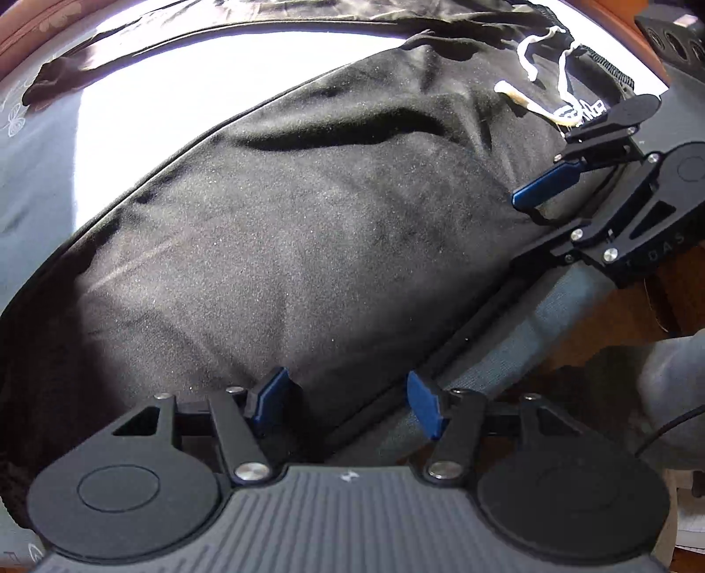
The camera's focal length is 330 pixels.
d(the spot at (x=263, y=118), the spot at (x=348, y=419)) (inches)	8.3
the spot at (x=220, y=126) vs the spot at (x=611, y=140) nearer camera	spot at (x=611, y=140)
distance camera to the spot at (x=348, y=419) (inches)	6.2
shallower of the spot at (x=398, y=555) and the spot at (x=263, y=118)	spot at (x=398, y=555)
